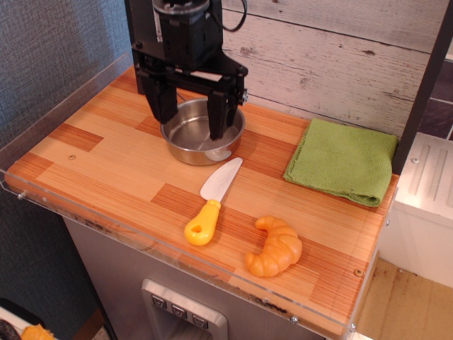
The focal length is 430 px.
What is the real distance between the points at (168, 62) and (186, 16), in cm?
4.8
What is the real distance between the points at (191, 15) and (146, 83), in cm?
8.2
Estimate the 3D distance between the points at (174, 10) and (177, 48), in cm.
3.2
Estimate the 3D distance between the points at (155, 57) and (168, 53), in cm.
1.7
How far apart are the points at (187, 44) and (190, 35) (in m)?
0.008
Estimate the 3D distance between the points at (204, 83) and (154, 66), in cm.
4.5
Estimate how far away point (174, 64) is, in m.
0.327
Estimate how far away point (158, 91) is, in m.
0.359
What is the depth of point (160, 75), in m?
0.353
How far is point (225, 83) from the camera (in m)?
0.326
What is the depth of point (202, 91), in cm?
34.2
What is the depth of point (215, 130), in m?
0.351
